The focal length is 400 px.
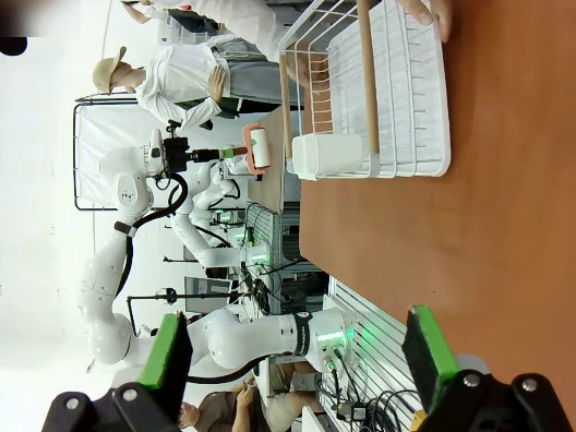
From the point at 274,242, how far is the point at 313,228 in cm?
117.9

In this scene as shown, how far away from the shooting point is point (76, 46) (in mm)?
2969

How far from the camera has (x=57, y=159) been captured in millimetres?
3034

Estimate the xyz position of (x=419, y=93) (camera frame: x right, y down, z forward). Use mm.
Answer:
(216, -204, 608)

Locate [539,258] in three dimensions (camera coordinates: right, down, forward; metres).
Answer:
(0.286, 0.047, 0.385)

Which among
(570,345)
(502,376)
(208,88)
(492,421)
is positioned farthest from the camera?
(208,88)

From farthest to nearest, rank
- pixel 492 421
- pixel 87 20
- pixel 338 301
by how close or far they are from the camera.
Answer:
pixel 87 20 → pixel 338 301 → pixel 492 421

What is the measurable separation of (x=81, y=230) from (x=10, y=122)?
1221mm

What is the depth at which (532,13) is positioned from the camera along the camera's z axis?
1.220ft

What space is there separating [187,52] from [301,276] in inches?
59.17

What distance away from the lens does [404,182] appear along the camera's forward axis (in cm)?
69.0

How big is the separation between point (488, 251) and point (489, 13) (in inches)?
13.04

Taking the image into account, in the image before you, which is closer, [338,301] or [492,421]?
[492,421]

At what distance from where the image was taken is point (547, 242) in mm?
374

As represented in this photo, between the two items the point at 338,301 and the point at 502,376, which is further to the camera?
the point at 338,301

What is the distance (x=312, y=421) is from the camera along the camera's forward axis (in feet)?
4.10

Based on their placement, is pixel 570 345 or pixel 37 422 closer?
pixel 570 345

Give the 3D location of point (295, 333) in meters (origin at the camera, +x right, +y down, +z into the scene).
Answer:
(0.018, 0.325, 1.063)

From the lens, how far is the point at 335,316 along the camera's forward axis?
44.30 inches

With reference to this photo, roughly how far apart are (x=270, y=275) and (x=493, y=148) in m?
1.95

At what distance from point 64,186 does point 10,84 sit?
1.13 metres

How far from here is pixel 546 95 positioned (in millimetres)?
371

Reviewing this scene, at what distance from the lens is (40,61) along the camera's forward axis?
2892mm
